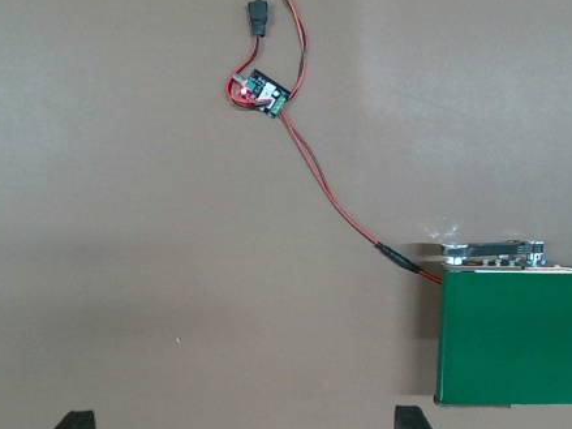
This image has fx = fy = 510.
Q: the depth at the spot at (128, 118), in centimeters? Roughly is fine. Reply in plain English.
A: In this image, the depth of the spot at (128, 118) is roughly 58 cm.
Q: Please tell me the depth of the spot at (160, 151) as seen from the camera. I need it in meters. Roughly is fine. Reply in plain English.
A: The distance from the camera to the spot at (160, 151) is 0.58 m.
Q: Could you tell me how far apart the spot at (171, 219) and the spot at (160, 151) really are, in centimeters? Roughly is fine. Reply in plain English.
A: The spot at (160, 151) lies at a distance from the spot at (171, 219) of about 8 cm.
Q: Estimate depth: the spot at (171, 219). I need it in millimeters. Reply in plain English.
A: The range from the camera to the spot at (171, 219) is 593 mm.
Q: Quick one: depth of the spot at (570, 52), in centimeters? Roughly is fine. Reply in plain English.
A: Looking through the camera, the spot at (570, 52) is about 58 cm away.
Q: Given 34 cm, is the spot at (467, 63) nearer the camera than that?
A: no
